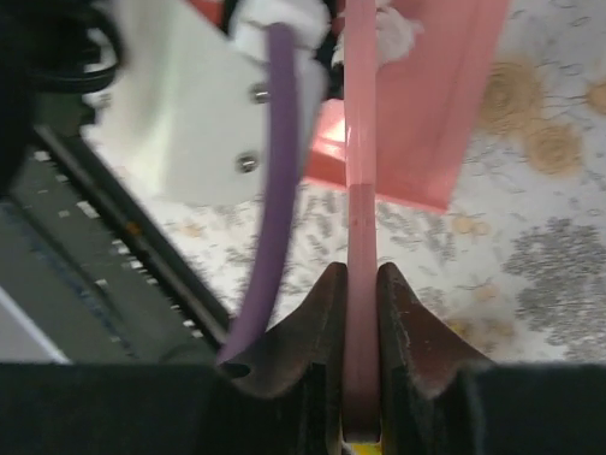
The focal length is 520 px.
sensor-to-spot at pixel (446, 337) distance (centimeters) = 9
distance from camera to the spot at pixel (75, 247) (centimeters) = 41
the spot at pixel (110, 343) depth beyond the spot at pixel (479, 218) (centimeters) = 12
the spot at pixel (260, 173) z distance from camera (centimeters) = 15
